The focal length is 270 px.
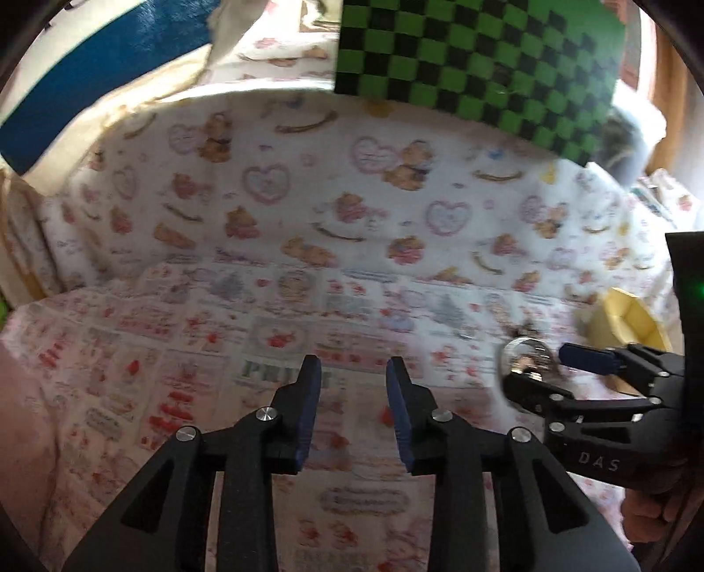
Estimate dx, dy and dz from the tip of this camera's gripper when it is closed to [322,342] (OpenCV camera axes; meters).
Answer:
(-0.017, -0.003, 0.039)

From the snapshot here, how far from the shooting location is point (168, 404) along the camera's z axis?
0.13 m

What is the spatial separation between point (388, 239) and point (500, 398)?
14.3 cm

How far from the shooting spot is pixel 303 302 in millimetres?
193

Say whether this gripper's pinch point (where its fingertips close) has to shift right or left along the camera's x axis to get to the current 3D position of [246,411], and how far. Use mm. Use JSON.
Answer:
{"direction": "left", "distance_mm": 57}

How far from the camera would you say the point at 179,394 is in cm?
13.3

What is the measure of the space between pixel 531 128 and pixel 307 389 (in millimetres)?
178

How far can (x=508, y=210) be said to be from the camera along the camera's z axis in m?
0.17

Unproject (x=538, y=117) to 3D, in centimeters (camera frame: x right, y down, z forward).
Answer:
(10.9, -10.1, 10.2)

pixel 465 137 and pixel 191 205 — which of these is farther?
pixel 191 205

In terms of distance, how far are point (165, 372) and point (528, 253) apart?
0.30 meters

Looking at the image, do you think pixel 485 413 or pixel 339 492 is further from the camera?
pixel 485 413

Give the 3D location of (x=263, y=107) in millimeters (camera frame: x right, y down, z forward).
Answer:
(-53, -114, 131)

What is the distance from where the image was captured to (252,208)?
184 millimetres

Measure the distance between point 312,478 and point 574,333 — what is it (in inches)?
10.63

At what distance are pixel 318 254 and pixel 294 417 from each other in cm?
15.6

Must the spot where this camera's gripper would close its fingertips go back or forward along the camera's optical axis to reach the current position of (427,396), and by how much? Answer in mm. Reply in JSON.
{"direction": "back", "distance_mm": 42}

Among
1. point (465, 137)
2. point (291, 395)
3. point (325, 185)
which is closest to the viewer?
point (291, 395)

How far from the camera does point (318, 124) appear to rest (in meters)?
0.14

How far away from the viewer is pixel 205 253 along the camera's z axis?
0.707 feet

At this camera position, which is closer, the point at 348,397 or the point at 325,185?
the point at 348,397

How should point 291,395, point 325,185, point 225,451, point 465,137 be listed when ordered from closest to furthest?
point 225,451, point 291,395, point 465,137, point 325,185

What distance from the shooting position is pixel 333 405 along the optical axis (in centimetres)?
14.2

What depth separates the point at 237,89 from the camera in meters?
0.12

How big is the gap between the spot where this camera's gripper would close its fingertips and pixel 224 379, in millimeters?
77

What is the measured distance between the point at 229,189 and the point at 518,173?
0.21 meters

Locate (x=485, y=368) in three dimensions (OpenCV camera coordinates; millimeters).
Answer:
(97, 54, 171)
